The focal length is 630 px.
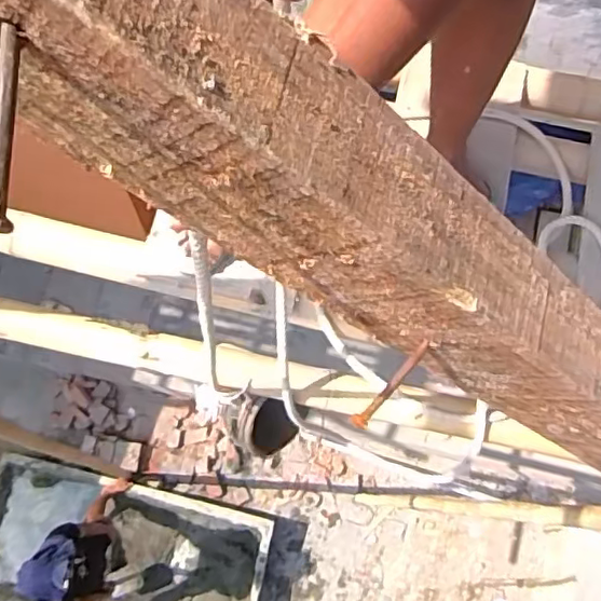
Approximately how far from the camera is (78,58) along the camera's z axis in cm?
12.5

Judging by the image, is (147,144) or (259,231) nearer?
(147,144)

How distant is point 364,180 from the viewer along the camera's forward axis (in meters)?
0.17

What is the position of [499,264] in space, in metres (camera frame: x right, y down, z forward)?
(0.065, -0.012, 0.210)

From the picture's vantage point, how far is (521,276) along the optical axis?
0.721 feet

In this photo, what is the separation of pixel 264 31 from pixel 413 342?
0.14m

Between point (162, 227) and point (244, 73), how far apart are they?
87.9 centimetres

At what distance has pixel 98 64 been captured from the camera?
12.6 centimetres

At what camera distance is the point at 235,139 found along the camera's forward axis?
0.461 ft

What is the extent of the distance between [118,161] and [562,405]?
208 mm

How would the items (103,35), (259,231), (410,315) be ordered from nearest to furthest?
(103,35), (259,231), (410,315)

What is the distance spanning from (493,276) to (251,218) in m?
0.08

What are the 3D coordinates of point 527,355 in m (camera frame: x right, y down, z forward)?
(0.080, 0.020, 0.227)

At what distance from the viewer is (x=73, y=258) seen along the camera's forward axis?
96.1 centimetres

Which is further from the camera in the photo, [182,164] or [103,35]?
[182,164]

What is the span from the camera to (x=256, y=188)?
0.522 feet

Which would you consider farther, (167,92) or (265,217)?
(265,217)

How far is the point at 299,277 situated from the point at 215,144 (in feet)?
0.24

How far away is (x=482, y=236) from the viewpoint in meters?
0.20

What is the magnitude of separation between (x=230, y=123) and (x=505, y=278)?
0.382 ft

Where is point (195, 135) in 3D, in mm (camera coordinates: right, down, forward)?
(-24, -38, 142)

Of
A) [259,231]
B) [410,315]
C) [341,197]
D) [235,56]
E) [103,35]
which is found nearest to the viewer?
[103,35]

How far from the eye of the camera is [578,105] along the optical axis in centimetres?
113.9
